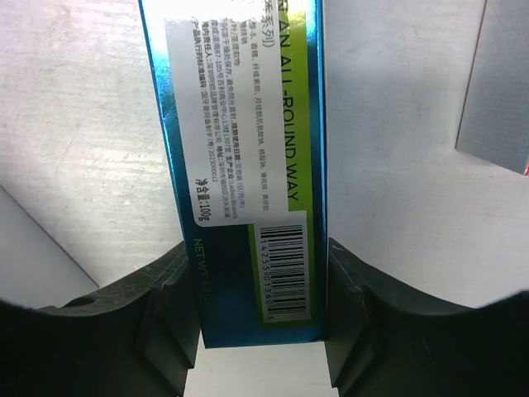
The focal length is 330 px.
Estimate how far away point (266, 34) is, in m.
0.084
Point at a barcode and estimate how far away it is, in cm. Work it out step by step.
Position in the image: (282, 247)
Edge pixels: (259, 268), (307, 265)
Span in pixels = √((307 − 259)² + (268 − 265)²) = 48 px
Actual span ≈ 1.6 cm
Depth = focal length × actual span ÷ span in pixels = 330 × 1.6 ÷ 48 = 11.0 cm
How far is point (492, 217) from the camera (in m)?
0.149
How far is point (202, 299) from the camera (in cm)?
11.2
